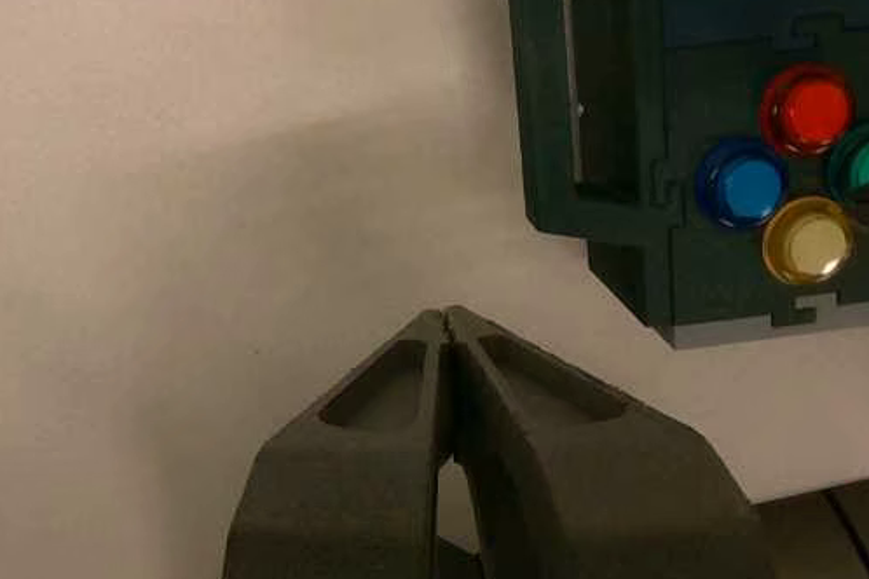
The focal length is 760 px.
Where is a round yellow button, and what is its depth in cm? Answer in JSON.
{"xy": [807, 236], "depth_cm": 26.5}
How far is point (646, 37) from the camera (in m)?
0.255
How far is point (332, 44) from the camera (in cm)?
33.7
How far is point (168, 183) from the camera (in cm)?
34.8
